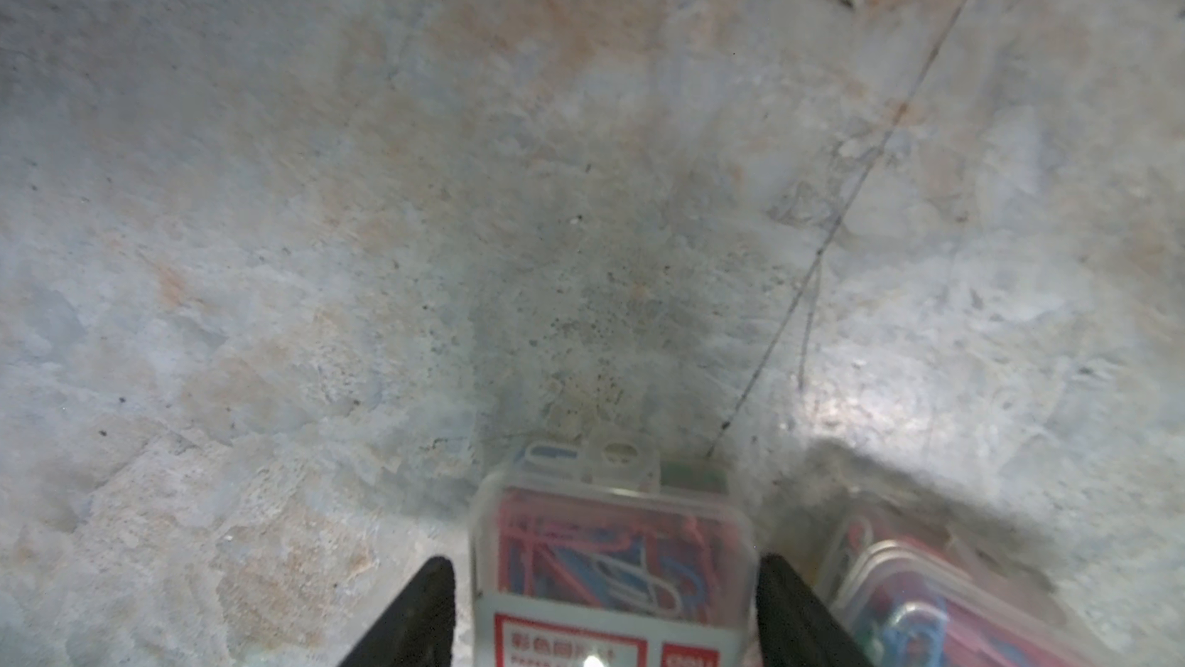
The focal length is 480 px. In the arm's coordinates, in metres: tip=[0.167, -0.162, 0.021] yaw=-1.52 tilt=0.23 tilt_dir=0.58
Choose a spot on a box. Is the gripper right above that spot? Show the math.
Box: pixel (614, 559)
Going straight down, the gripper lands at: (603, 574)
Gap right in the image: about 0.002 m
Gap up in the image: about 0.005 m
Image right, in the arm's axes = (cos(yaw), sin(yaw)) = (cos(-1.52), sin(-1.52)) = (0.051, -0.999)
Image up, in the arm's axes = (-sin(yaw), cos(yaw)) = (0.999, 0.051)
Move = gap right * image right + gap up * image up = 0.002 * (0.051, -0.999) + 0.005 * (0.999, 0.051) = (0.005, -0.002) m
Target = tip + move = (0.167, -0.162) + (0.005, -0.002) = (0.172, -0.164) m
Distance to move = sqrt(0.005^2 + (-0.002)^2) = 0.005 m
Lined up (within 0.02 m)? 0.005 < 0.02, so yes
